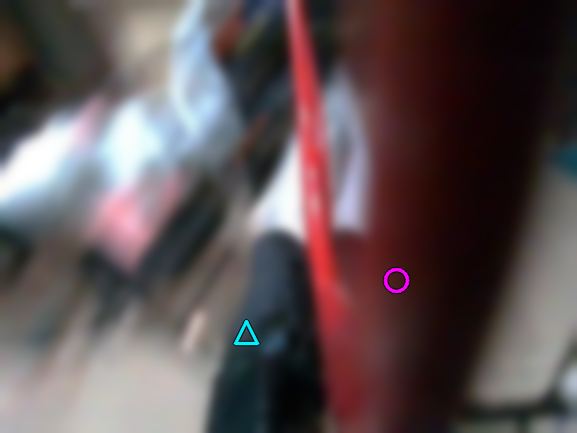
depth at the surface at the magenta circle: 4.6 in
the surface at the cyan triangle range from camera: 2.5 in
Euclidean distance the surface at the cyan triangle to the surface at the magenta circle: 2.6 in
